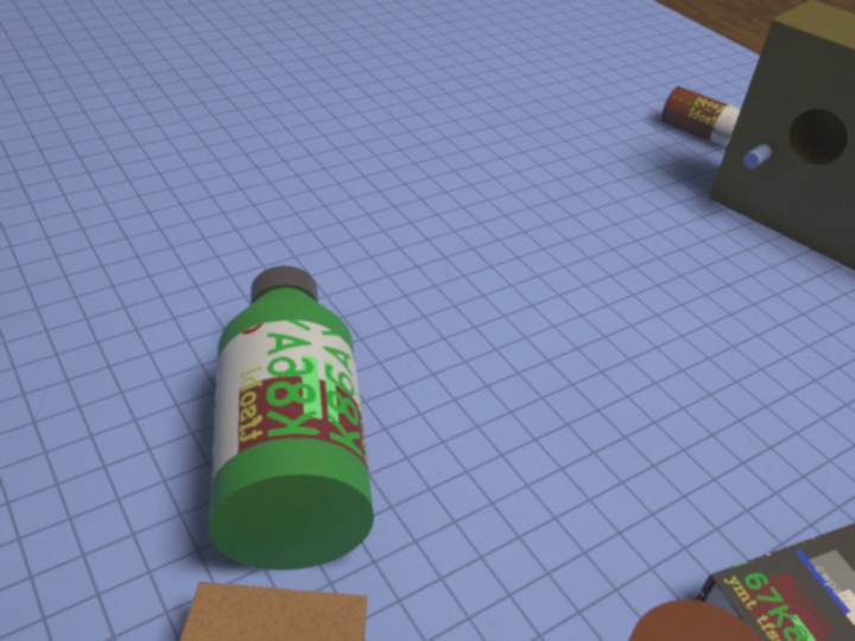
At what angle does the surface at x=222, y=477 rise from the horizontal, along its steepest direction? 55 deg
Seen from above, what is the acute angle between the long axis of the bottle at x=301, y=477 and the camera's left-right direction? 81 deg
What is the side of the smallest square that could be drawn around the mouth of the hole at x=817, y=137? 0.031 meters
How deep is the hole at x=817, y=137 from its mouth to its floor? 0.032 meters
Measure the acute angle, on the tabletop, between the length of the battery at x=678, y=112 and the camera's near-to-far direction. 56 deg
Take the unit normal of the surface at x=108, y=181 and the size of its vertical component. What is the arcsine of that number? 90 deg
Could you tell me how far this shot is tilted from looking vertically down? 49 deg
